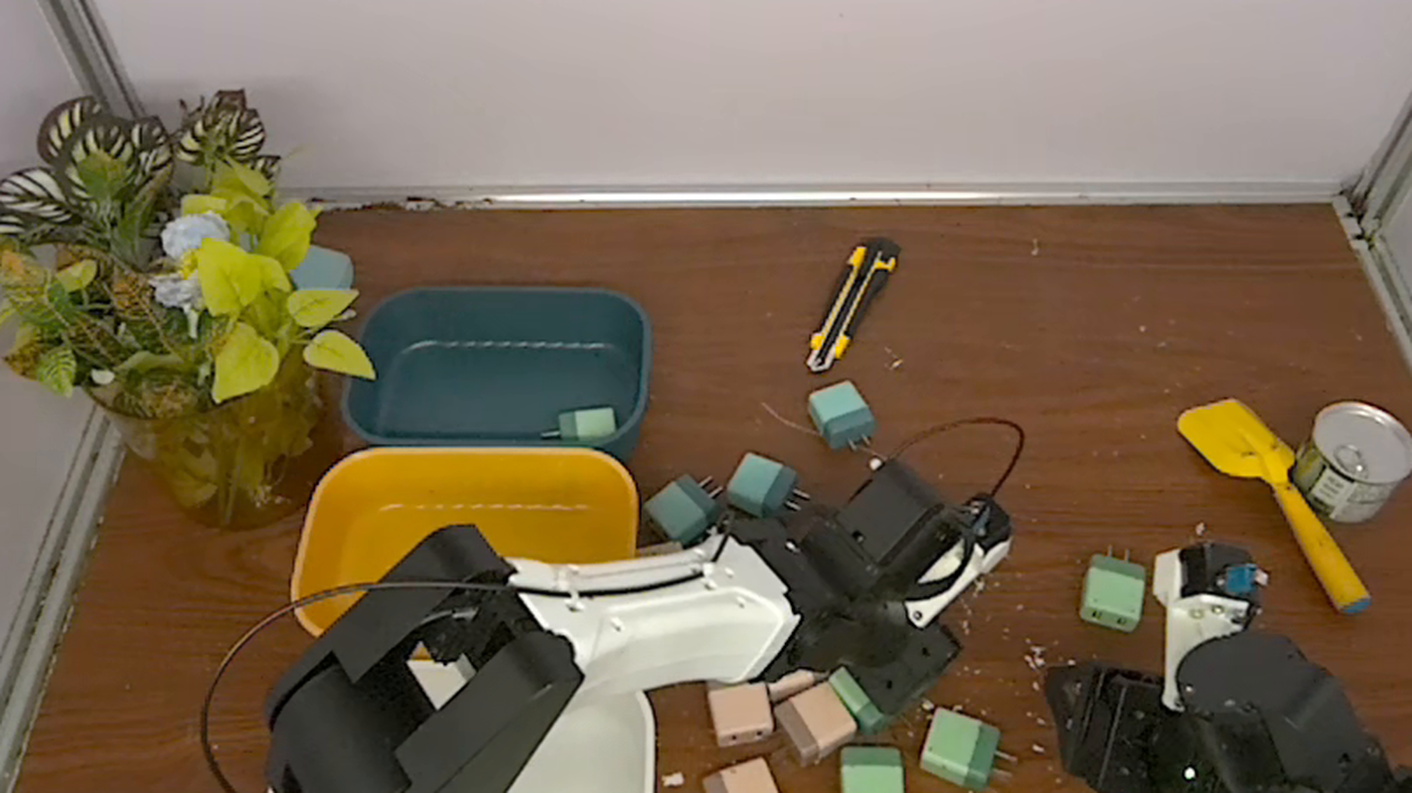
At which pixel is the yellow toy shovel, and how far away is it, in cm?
(1220, 433), 104.8 cm
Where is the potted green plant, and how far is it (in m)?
(153, 277), 0.870 m
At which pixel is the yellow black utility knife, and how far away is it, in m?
(869, 261), 1.159 m
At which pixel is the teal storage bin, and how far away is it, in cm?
(431, 364), 110.0 cm
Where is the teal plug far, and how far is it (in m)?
(841, 414), 1.044 m
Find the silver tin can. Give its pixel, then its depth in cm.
(1356, 452), 97.5 cm
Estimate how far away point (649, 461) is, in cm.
104.9
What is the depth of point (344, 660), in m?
0.527
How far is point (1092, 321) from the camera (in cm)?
113.7
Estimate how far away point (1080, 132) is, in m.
1.173
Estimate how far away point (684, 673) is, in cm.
62.0
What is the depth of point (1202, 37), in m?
1.114
